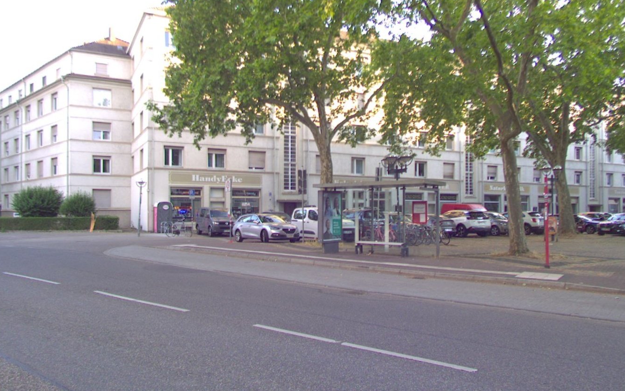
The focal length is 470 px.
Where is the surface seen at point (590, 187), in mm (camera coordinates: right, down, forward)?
(35223, -942, 62012)

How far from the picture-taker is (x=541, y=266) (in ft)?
42.8

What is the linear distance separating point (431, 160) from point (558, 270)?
37.4m

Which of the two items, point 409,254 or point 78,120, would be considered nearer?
point 409,254

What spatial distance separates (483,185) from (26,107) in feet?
164

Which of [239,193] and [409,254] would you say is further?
[239,193]

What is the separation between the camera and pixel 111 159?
138 ft

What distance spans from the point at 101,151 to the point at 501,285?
38954mm

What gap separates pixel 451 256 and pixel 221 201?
80.6 ft

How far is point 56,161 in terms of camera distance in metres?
42.1

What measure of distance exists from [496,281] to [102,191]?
38.3 meters

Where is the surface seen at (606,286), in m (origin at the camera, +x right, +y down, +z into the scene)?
(6.20, 1.88, 10.29)

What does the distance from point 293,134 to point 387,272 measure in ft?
101

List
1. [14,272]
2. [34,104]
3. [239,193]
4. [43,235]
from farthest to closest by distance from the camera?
1. [34,104]
2. [239,193]
3. [43,235]
4. [14,272]

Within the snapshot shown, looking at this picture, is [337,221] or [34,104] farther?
[34,104]

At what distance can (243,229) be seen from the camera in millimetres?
23810

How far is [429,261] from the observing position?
14.6 m

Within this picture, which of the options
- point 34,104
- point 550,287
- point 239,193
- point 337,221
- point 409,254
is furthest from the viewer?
point 34,104

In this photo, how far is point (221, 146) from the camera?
124 feet

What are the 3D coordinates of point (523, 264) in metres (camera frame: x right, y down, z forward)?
(5.98, 1.92, 13.72)

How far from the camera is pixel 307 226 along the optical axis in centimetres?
2421

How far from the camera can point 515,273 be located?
1201 cm

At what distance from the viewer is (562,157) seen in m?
29.3
